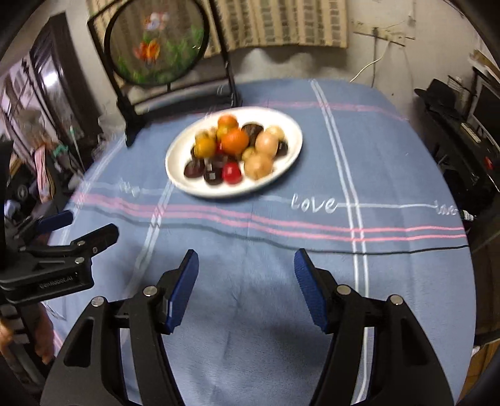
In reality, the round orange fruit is 40 mm wide.
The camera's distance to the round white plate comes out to 312 mm.
